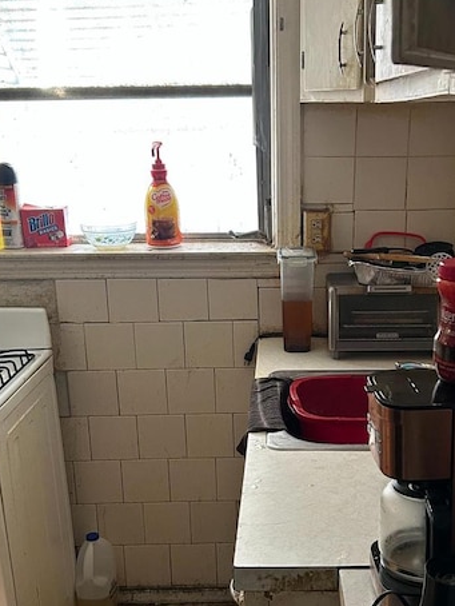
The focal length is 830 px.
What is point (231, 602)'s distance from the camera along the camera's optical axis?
2.78m

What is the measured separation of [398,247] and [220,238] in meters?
0.58

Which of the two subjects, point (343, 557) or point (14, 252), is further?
point (14, 252)

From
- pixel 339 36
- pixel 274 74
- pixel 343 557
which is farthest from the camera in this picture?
pixel 274 74

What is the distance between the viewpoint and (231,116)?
2678 mm

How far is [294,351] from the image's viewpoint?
245 cm

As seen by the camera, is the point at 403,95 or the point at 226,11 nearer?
the point at 403,95

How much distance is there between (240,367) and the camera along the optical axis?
8.68ft

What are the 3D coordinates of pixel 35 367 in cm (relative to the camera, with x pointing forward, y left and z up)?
(246, 56, -19)

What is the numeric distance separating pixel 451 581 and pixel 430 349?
136 centimetres

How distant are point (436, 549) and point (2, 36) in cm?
214

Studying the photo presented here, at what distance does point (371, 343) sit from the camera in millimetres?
2347

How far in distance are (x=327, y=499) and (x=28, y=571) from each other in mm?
1090

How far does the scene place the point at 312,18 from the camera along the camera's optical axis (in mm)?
2226

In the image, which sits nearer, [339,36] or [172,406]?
[339,36]

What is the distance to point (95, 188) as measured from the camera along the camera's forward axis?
2738 mm

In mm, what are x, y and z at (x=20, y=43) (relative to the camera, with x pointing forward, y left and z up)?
(2656, 630, 792)

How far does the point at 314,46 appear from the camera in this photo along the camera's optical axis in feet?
7.32

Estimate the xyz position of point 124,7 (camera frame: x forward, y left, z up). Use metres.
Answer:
(2.60, 0.31, 0.89)

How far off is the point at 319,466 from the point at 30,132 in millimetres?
1560

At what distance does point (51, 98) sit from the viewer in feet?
8.79

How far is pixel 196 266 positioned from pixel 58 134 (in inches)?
24.4

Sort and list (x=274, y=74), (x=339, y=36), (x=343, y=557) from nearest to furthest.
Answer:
1. (x=343, y=557)
2. (x=339, y=36)
3. (x=274, y=74)
